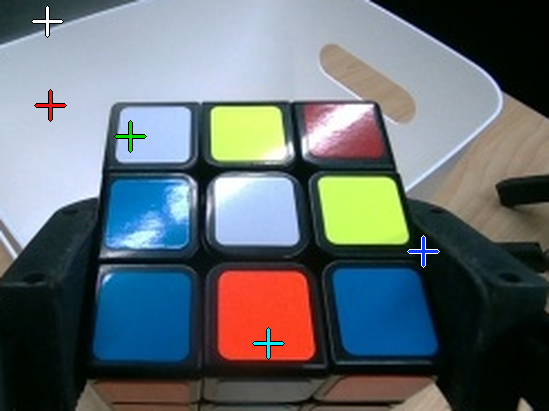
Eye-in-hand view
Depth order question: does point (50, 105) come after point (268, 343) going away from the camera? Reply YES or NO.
YES
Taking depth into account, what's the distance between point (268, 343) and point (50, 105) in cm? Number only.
24.5
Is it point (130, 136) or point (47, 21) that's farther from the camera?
point (47, 21)
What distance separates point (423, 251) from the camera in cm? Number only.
7.8
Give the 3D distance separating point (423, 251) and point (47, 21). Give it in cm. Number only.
181.4
